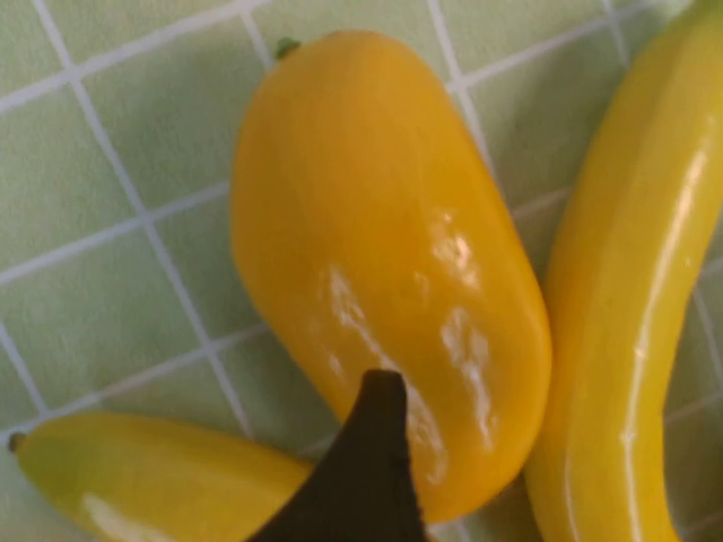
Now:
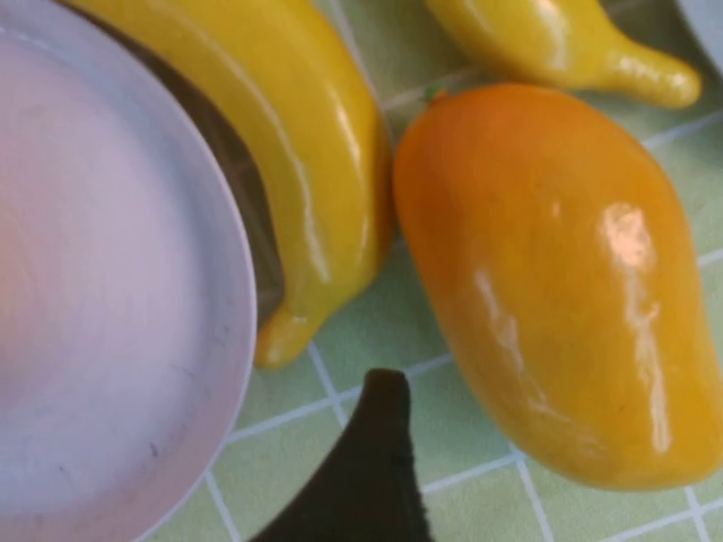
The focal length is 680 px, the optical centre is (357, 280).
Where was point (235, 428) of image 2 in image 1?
out of view
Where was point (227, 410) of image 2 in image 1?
out of view
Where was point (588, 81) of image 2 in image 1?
out of view
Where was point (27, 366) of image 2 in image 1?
out of view
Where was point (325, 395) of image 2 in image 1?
out of view
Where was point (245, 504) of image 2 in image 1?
out of view
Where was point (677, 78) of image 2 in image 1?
out of view
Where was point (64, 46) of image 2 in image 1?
out of view
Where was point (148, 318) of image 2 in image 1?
out of view
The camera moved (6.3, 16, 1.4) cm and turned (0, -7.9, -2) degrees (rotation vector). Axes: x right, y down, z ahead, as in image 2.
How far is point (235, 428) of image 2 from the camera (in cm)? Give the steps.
Match in image 1: out of view, so can't triangulate
Estimated depth ≈ 21.6 cm
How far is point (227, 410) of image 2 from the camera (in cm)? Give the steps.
Match in image 1: out of view, so can't triangulate
Estimated depth ≈ 20.2 cm
